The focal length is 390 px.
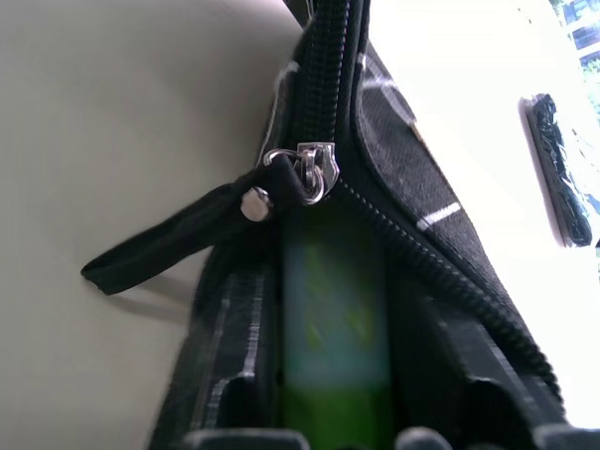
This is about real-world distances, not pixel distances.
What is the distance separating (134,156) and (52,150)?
21 mm

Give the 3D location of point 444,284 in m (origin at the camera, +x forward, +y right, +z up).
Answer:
(0.068, 0.025, -0.010)

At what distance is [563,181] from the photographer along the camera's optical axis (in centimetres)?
36.8

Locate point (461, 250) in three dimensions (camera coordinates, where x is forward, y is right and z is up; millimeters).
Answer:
(72, 30, -5)

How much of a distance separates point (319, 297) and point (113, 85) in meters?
0.091

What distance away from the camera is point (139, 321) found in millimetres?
100

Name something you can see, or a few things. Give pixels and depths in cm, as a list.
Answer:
- highlighter [333,326]: 7.1 cm

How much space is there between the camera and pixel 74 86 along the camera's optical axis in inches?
4.25

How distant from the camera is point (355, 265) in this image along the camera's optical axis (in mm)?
75

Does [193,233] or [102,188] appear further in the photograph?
[102,188]

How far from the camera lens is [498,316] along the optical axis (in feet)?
0.217

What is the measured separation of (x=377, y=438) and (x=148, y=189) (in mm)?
86

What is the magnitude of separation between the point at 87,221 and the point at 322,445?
0.253 feet

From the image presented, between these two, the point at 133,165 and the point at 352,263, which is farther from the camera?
the point at 133,165

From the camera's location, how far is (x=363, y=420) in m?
0.067

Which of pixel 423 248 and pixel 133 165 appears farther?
pixel 133 165

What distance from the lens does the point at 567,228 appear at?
0.374 m

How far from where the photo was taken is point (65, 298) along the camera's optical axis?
9.1cm
